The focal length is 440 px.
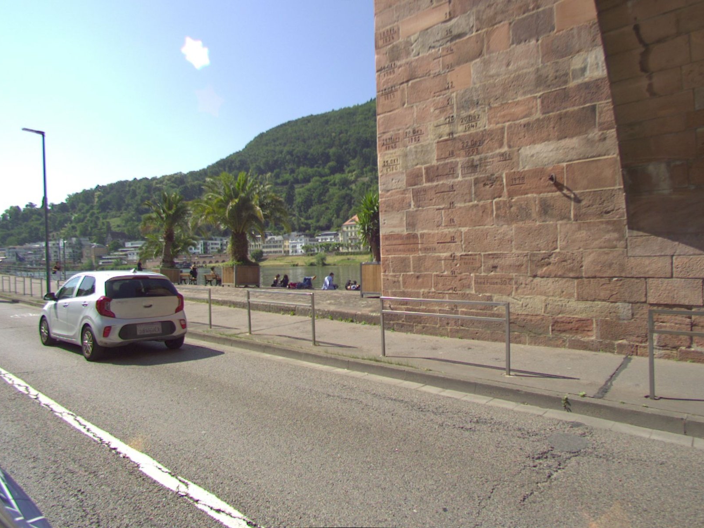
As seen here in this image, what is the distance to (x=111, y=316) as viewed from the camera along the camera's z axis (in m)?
6.88

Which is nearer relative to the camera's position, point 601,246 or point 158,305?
point 601,246

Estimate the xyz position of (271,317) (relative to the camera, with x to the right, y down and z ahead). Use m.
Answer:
(-2.25, 1.46, 12.25)

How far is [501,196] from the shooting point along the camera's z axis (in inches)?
287

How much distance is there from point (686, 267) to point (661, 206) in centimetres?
84

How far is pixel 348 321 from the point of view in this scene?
1007cm

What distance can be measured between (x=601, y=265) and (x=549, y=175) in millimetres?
1517

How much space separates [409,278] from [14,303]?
67.4 ft

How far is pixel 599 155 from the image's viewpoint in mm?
6345

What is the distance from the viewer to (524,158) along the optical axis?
7037mm

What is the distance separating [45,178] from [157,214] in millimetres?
8350

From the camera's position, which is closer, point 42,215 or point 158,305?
point 158,305

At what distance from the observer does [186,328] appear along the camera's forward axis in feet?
25.0

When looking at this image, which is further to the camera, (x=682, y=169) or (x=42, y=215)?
(x=42, y=215)

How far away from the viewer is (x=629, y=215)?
19.9ft

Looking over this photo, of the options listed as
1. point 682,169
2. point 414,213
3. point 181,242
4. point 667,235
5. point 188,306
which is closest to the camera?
point 682,169

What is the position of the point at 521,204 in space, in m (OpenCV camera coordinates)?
(2.73, -0.92, 7.08)

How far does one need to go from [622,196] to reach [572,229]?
2.56 feet

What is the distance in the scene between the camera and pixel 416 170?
837cm

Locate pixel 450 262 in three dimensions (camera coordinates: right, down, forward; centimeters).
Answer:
(178, -3, 793)

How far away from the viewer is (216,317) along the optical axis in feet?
40.8

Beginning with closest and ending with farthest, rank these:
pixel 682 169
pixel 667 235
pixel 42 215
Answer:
pixel 682 169, pixel 667 235, pixel 42 215

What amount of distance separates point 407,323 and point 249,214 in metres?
12.4
